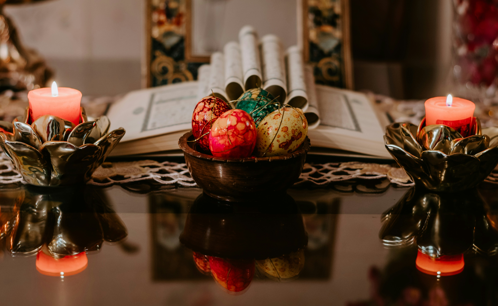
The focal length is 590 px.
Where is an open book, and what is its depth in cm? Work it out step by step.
Position in the image: (180, 101)
Edge pixels: (107, 115), (380, 125)
Span in pixels = sqrt((380 - 107)**2 + (125 - 115)**2) = 273 px
True span ~ 36.6 cm
Distance = focal length * true span / span in pixels = 590 * 36.6 / 273 = 79.1 cm
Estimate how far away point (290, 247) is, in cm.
54.8
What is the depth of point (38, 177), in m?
0.633
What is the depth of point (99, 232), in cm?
57.0
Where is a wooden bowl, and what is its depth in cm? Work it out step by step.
Position in the image: (243, 171)
Edge pixels: (188, 168), (299, 174)
Span in pixels = sqrt((299 - 188)**2 + (174 - 168)**2) = 111 px
True span ~ 11.1 cm
Distance = focal length * true span / span in pixels = 590 * 11.1 / 111 = 59.0 cm
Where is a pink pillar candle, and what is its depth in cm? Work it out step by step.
Position in the image: (56, 103)
Edge pixels: (28, 99), (79, 106)
Span in pixels = sqrt((79 - 28)**2 + (106 - 99)**2) = 51 px
True span ~ 5.7 cm
Distance = focal length * true span / span in pixels = 590 * 5.7 / 51 = 65.9 cm
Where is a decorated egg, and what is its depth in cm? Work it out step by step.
Position in the image: (206, 118)
Edge pixels: (197, 143), (214, 96)
Span in pixels = sqrt((214 - 197)**2 + (143 - 96)**2) = 50 px
True span ~ 5.2 cm
Distance = focal length * true span / span in pixels = 590 * 5.2 / 50 = 61.4 cm
